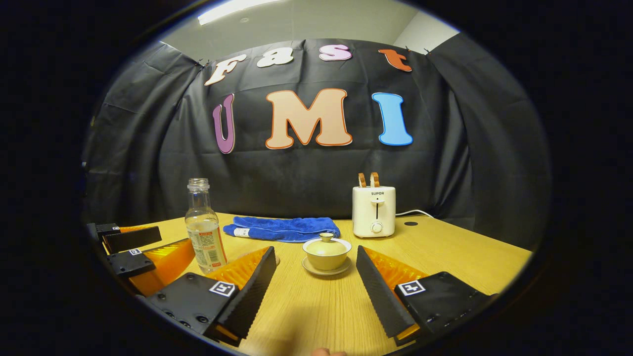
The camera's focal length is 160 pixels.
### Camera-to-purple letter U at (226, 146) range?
~66.9 cm

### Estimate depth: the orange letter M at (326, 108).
~63.7 cm

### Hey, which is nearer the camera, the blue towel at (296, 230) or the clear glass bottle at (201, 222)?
The clear glass bottle

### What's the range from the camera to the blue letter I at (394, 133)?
~62.6 cm

